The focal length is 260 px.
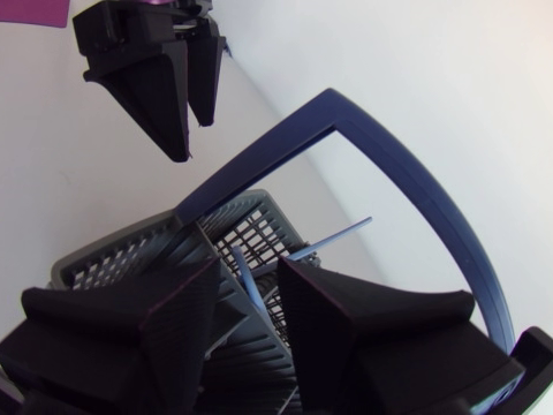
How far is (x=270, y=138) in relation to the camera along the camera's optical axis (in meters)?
0.089

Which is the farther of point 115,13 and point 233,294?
point 233,294

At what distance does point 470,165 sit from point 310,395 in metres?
0.605

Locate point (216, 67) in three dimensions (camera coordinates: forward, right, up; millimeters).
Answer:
(187, -47, 114)

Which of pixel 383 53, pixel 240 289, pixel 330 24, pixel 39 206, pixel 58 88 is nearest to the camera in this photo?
pixel 240 289

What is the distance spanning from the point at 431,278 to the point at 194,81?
2.064ft

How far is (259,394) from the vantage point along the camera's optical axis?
0.426 feet

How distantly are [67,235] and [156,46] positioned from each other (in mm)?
170

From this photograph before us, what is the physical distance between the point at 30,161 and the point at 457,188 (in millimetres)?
720

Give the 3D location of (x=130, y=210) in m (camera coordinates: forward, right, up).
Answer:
(0.228, -0.142, -0.004)

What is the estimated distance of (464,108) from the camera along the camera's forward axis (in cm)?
45.1

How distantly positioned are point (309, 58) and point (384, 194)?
1.349 ft

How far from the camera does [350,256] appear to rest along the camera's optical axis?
1.731ft

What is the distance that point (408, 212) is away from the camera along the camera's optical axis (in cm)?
56.0

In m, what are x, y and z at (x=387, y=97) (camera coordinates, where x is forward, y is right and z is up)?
(0.547, 0.271, 0.257)

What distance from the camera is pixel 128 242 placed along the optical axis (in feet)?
0.334

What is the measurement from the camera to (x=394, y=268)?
589mm

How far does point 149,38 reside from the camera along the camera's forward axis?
9.0 centimetres

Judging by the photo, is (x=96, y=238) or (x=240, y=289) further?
(x=96, y=238)

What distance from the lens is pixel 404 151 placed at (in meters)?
0.075

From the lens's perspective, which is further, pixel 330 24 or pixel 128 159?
pixel 330 24

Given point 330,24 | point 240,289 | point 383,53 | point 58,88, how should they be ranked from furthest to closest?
point 330,24
point 383,53
point 58,88
point 240,289

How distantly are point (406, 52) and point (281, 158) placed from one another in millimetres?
627
